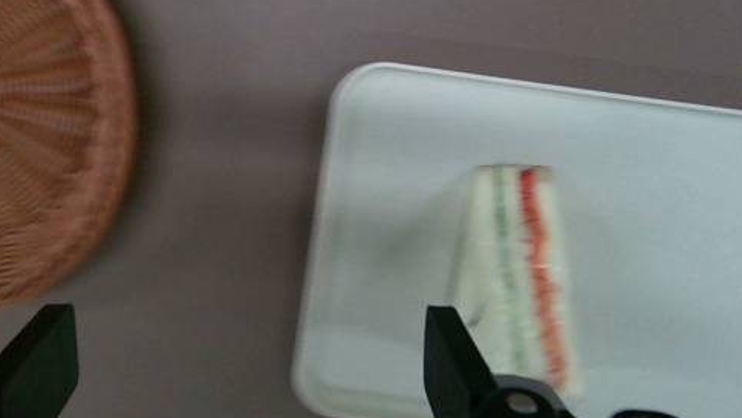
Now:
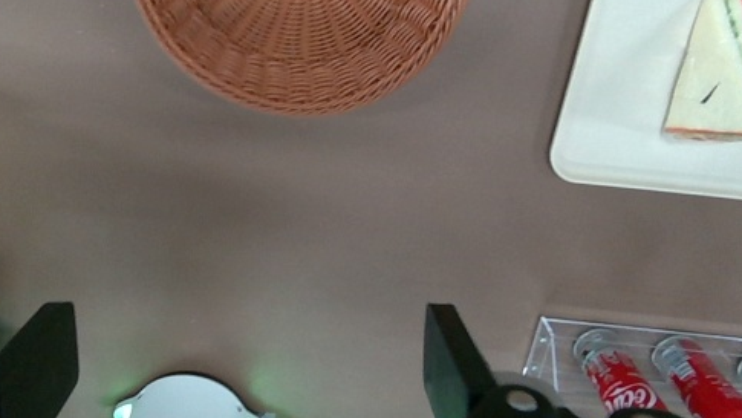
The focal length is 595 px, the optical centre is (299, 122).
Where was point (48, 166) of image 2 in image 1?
out of view
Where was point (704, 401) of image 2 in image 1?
out of view
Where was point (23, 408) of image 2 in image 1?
on the gripper
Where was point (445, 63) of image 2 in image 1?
[149, 248]
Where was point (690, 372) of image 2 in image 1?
out of view
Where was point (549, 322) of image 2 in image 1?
out of view
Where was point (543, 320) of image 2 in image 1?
out of view
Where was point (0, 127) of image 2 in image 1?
out of view
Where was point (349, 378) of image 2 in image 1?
out of view
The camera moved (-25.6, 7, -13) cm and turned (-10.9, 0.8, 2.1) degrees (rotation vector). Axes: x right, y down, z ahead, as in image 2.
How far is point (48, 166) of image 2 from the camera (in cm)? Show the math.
In image 1: out of view, so can't triangulate
Depth by eye ≈ 63.5 cm
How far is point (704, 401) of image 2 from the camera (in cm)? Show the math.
In image 1: out of view, so can't triangulate
Depth by eye ≈ 59.6 cm
